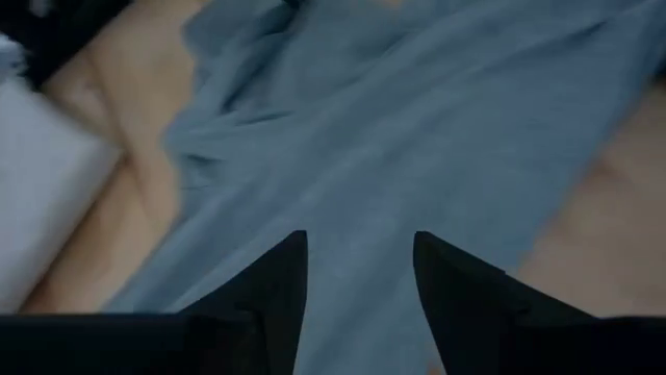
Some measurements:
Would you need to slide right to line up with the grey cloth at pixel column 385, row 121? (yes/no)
Yes.

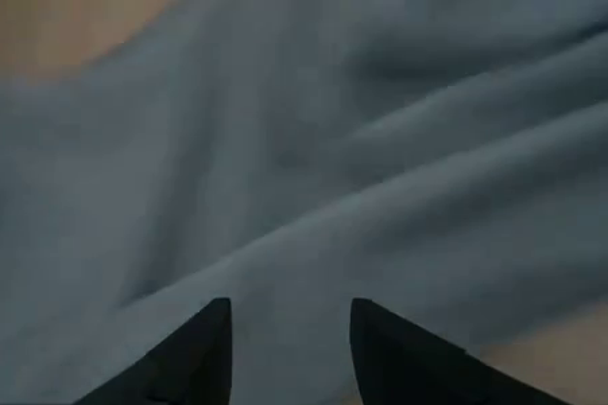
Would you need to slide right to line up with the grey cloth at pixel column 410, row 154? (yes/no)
Yes.

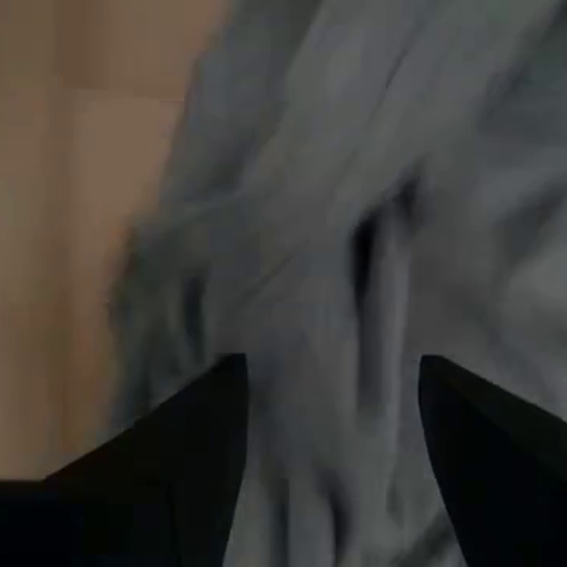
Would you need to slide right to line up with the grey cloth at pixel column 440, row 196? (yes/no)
Yes.

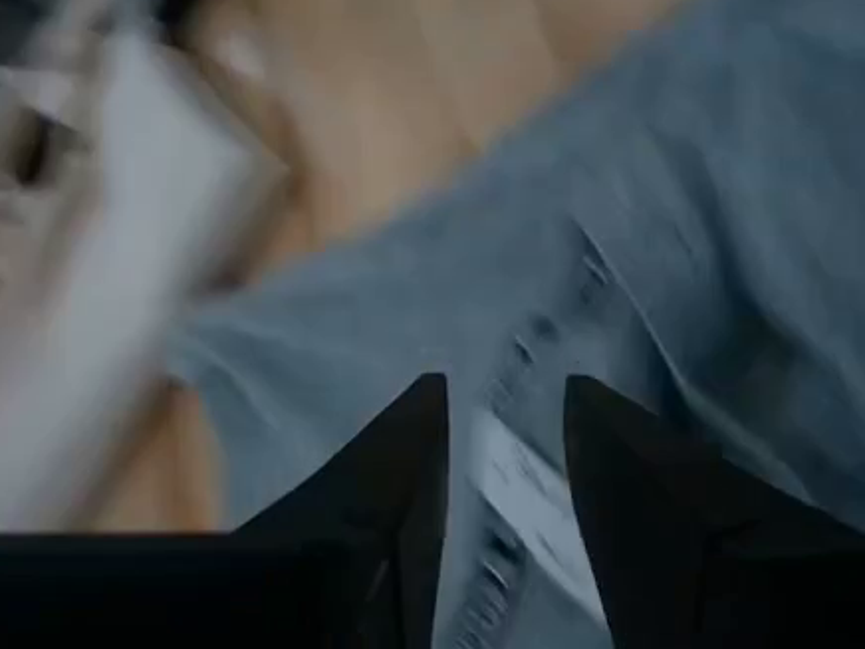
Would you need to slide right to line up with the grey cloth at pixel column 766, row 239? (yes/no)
Yes.

